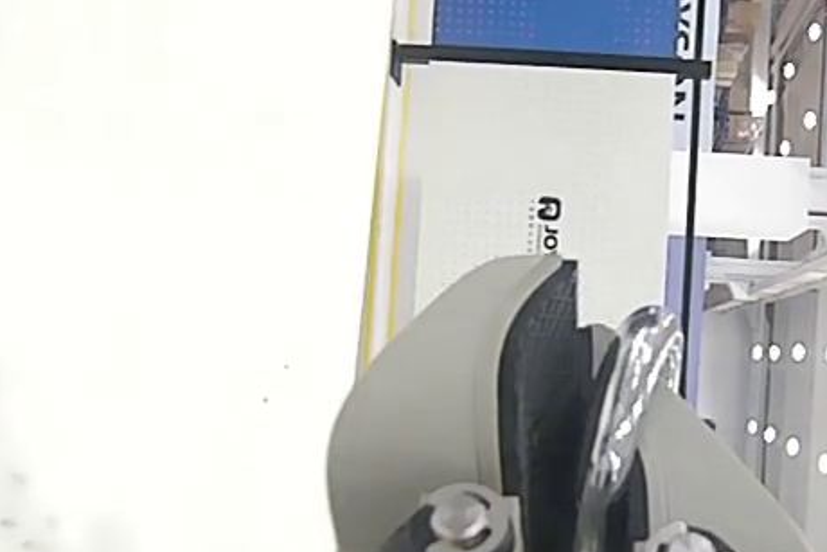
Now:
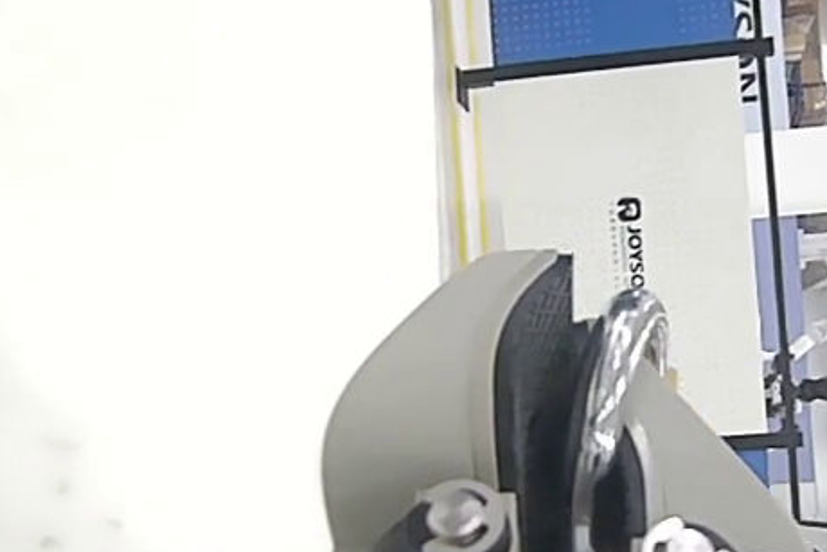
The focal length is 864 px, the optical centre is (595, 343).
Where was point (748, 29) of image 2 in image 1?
[686, 49]
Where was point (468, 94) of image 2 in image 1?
[402, 68]
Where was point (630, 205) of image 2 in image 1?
[550, 205]
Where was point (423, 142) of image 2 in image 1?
[369, 117]
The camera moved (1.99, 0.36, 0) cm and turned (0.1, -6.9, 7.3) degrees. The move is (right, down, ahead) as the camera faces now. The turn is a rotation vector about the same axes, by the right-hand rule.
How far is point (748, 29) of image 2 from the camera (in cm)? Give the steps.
Match in image 1: (686, 49)
Lens distortion: small
Corrected for the turn = (686, 49) rotated by (-0.1, 6.9, -7.3) degrees = (754, 30)
Shift in x = 754 - 748 = 6 px, too small to triangulate
Depth by eye ≈ 315.6 cm
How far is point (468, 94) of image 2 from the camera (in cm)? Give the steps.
Match in image 1: (402, 68)
Lens distortion: small
Corrected for the turn = (402, 68) rotated by (-0.1, 6.9, -7.3) degrees = (476, 95)
Shift in x = 476 - 468 = 8 px, too small to triangulate
Depth by eye ≈ 326.2 cm
